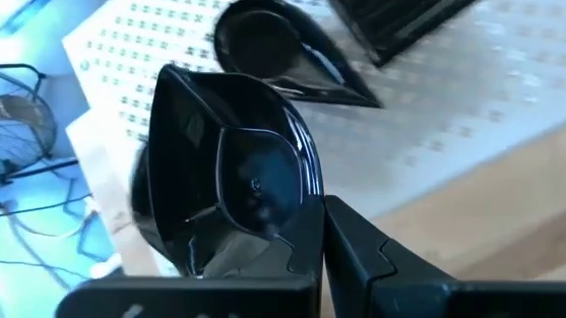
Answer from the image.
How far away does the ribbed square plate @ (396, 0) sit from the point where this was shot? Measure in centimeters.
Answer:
16.4 cm.
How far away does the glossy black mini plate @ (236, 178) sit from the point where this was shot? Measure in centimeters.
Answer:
14.3 cm.
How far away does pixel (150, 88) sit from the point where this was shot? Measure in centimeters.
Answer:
23.9 cm.
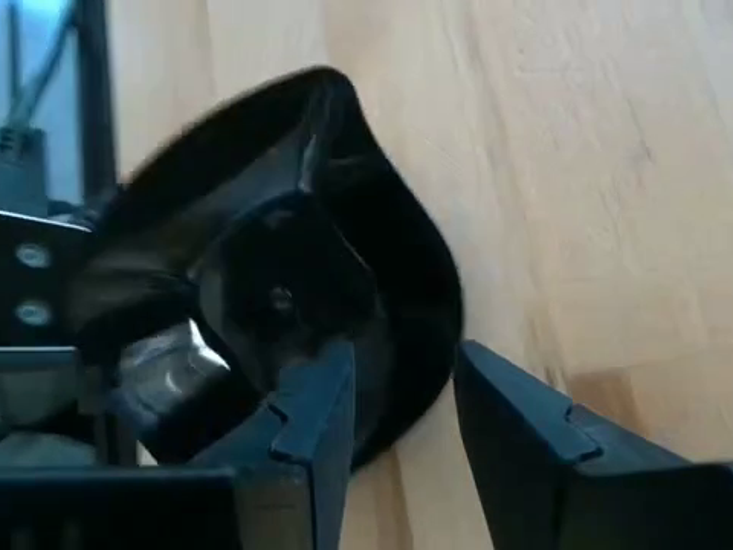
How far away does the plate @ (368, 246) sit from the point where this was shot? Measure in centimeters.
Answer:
11.3 cm.
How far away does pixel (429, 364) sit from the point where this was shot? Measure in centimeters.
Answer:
11.8 cm.
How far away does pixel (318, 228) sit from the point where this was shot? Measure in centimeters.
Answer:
11.2 cm.
